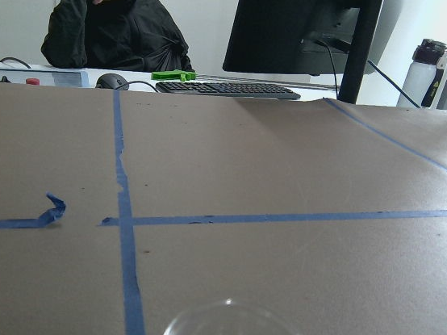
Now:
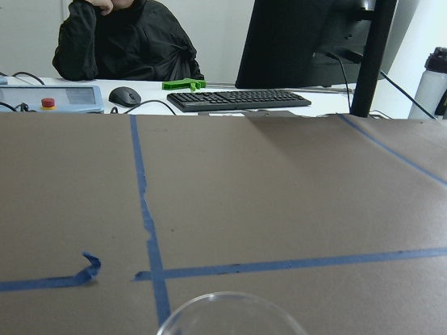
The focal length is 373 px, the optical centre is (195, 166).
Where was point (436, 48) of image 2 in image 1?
[424, 40]
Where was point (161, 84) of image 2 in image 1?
[151, 74]
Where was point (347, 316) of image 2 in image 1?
[320, 264]
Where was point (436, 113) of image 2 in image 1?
[423, 103]
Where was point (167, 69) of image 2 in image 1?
[158, 61]
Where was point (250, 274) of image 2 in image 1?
[223, 224]
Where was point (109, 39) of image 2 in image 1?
[99, 29]
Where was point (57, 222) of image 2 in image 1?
[26, 173]
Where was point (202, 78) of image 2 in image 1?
[192, 71]
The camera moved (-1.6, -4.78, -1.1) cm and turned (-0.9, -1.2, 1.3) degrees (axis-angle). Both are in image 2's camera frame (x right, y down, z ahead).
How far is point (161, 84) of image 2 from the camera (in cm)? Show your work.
Same point in image 1: (151, 74)
Lens distortion: small
Without the rotation = (151, 74) rotated by (0.9, 1.2, -1.3) degrees = (157, 69)
Shift in y = 69 − 84 = -15 px
Pixels from centre = 69 − 166 = -97 px
Depth = (focal length × move down − pixels from centre × move ahead) ÷ shift = (373 × (-4.78) − (-97) × (-1.1)) ÷ (-15) = (-1782.94 − 106.7) ÷ (-15) = -1889.64 ÷ (-15) = 126.0 cm
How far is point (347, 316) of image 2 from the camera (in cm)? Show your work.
Same point in image 1: (320, 264)
Lens distortion: small
Without the rotation = (320, 264) rotated by (0.9, 1.2, -1.3) degrees = (330, 256)
Shift in y = 256 − 316 = -60 px
Pixels from centre = 256 − 166 = 90 px
Depth = (focal length × move down − pixels from centre × move ahead) ÷ shift = (373 × (-4.78) − 90 × (-1.1)) ÷ (-60) = (-1782.94 − (-99)) ÷ (-60) = -1683.94 ÷ (-60) = 28.1 cm
